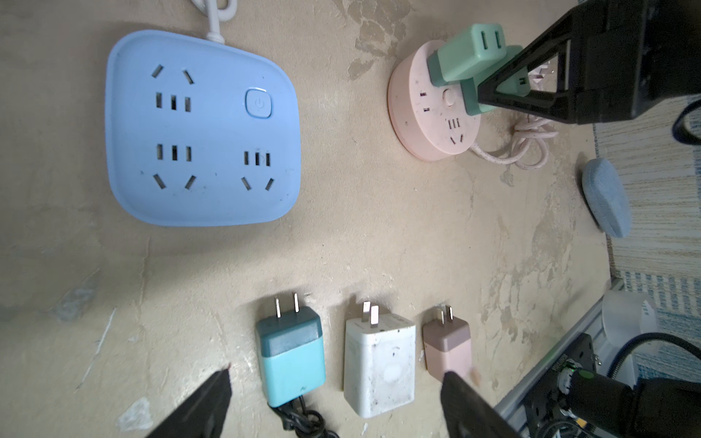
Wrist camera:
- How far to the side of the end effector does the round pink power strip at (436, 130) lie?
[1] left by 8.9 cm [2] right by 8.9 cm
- 2
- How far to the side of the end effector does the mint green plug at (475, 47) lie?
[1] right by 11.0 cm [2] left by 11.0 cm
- 1
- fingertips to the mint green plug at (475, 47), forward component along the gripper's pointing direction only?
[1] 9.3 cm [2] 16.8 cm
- 2
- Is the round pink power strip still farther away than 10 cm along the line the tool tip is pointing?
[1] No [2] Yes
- 2
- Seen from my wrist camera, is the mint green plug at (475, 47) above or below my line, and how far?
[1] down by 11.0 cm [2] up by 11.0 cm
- 2
